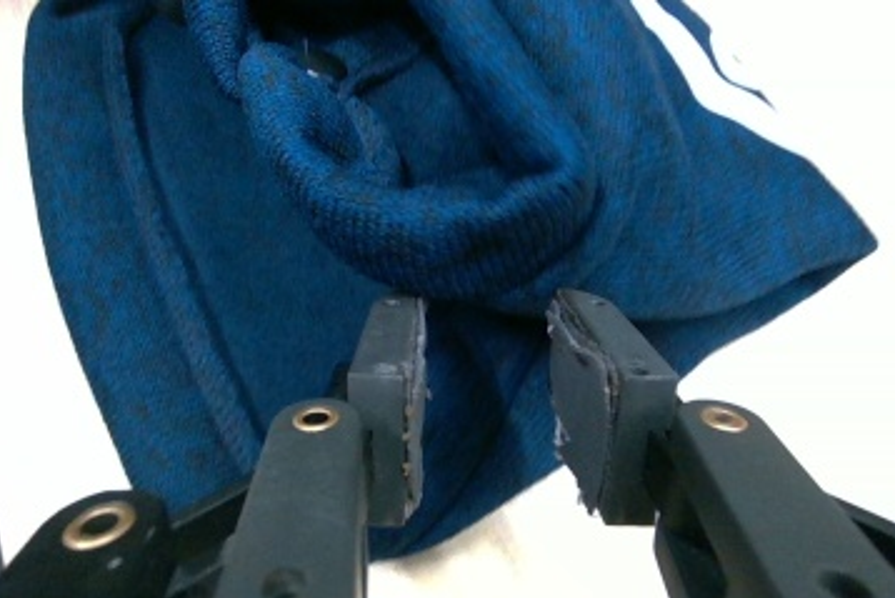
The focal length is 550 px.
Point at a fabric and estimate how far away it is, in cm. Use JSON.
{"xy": [343, 143], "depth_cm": 11.8}
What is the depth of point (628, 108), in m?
0.123
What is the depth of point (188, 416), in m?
0.135
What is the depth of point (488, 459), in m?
0.115
